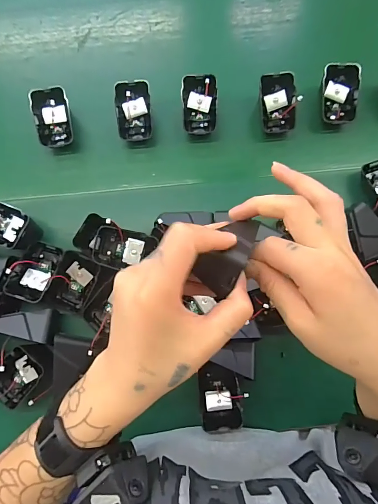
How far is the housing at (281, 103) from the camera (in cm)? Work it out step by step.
Opposite edges: (281, 72), (281, 134)
True size: about 7.9 cm
Size in pixels = 134 - 72 = 62 px
Focal length: about 340 px
Distance from the camera = focal length * true size / size in pixels = 340 * 7.9 / 62 = 43.3 cm
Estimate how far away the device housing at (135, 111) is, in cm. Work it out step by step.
Opposite edges: (131, 81), (135, 142)
True size: about 7.7 cm
Size in pixels = sqrt((135 - 131)^2 + (142 - 81)^2) = 61 px
Distance from the camera = focal length * true size / size in pixels = 340 * 7.7 / 61 = 42.9 cm
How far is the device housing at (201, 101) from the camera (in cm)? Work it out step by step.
Opposite edges: (200, 75), (200, 136)
True size: about 7.8 cm
Size in pixels = 136 - 75 = 61 px
Distance from the camera = focal length * true size / size in pixels = 340 * 7.8 / 61 = 43.5 cm
